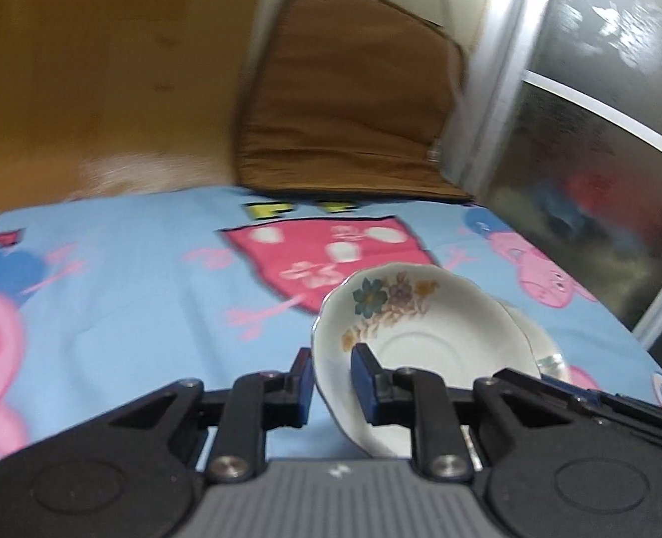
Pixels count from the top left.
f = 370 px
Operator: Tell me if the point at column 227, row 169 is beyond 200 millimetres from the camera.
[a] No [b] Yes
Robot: b
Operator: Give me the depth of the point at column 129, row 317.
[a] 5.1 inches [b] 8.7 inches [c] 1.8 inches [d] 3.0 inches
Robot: b
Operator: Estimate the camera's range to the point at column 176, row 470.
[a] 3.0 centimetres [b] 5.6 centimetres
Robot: b
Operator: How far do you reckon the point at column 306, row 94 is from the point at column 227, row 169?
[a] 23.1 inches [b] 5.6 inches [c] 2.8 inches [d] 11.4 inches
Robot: b
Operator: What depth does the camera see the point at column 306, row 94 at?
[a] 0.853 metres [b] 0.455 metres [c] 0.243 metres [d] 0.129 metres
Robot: b
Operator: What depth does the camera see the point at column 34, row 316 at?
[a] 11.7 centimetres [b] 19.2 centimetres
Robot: b
